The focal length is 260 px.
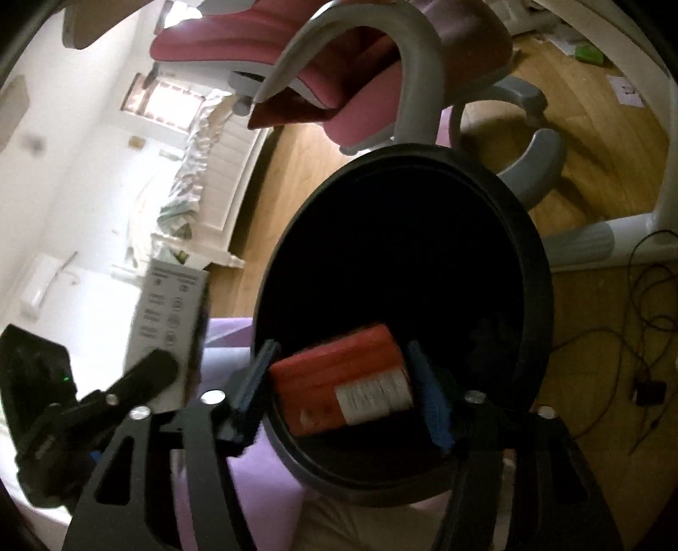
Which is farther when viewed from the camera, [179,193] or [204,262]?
[204,262]

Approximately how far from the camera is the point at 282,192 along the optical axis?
1621mm

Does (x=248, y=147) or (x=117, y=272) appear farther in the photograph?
(x=117, y=272)

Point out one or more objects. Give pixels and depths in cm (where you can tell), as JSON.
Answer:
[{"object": "red carton", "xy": [345, 382], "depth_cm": 8.6}, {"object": "black bin", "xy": [538, 263]}]

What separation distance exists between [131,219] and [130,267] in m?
0.662

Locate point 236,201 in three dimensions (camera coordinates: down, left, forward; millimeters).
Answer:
(-594, 759, 1748)

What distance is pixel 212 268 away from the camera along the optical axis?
2.422 meters

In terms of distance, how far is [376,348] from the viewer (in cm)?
8.8

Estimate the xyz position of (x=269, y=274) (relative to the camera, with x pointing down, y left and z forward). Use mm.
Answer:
(-8, 70, 251)

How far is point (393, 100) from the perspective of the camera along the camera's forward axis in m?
0.300

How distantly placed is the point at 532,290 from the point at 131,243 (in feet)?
12.780

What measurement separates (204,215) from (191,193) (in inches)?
7.22

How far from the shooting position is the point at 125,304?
2.428 m

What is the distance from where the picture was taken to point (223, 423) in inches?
2.54

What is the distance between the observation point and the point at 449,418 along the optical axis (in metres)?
0.062

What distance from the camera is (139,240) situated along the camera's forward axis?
272.9 cm

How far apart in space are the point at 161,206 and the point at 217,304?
0.933 m

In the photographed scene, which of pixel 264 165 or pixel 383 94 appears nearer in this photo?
pixel 383 94
